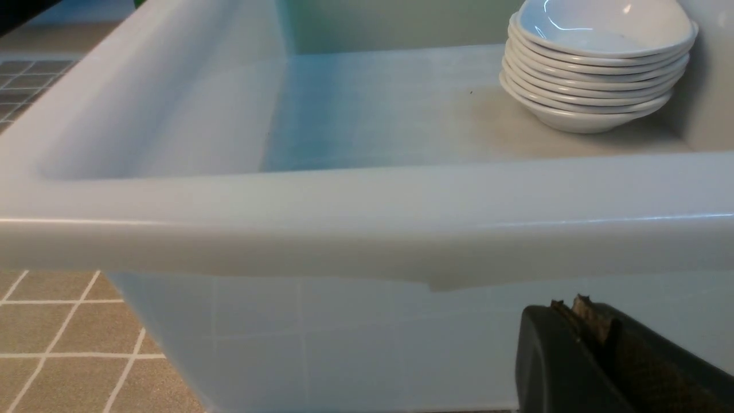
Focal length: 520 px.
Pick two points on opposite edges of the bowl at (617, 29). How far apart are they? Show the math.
True size ≈ 12.4 cm
Edge pixels: (519, 28), (693, 28)
Size in the image = 693 − 519 = 174 px
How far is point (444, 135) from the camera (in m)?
0.44
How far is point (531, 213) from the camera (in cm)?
12.6
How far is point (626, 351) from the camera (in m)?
0.10
